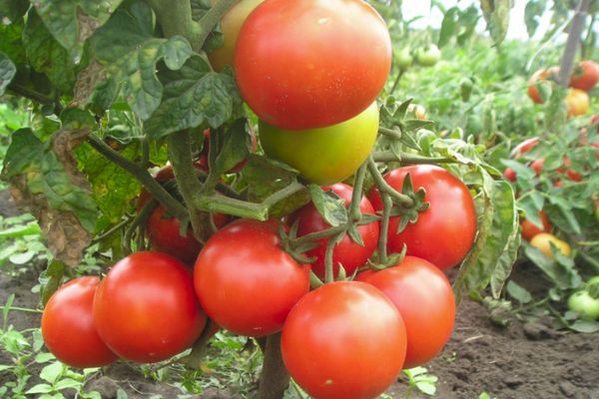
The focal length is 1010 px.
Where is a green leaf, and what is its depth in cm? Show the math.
Location: (491, 239)
Edges: (479, 289), (503, 181)
Span in pixels = √((503 − 479)² + (289 − 181)²) = 111 px
Actual span ≈ 7.4 cm
Distance = focal length × actual span / span in pixels = 1010 × 7.4 / 111 = 67.3 cm
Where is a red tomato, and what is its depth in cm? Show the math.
Location: (249, 278)
Edges: (225, 226), (274, 332)
Span in pixels = √((274 − 225)² + (332 − 226)²) = 117 px
Actual span ≈ 6.8 cm
Distance = focal length × actual span / span in pixels = 1010 × 6.8 / 117 = 58.7 cm
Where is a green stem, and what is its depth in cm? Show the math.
Location: (188, 182)
Edges: (176, 132), (203, 241)
Span in pixels = √((203 − 176)² + (241 − 132)²) = 112 px
Actual span ≈ 6.7 cm
Distance = focal length × actual span / span in pixels = 1010 × 6.7 / 112 = 60.4 cm
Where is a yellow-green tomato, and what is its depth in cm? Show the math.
Location: (323, 147)
Edges: (267, 154), (374, 140)
Span in pixels = √((374 − 267)² + (154 − 140)²) = 108 px
Actual span ≈ 6.3 cm
Distance = focal length × actual span / span in pixels = 1010 × 6.3 / 108 = 58.9 cm
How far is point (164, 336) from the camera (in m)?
0.606
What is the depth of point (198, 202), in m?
0.598
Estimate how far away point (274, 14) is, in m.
0.537
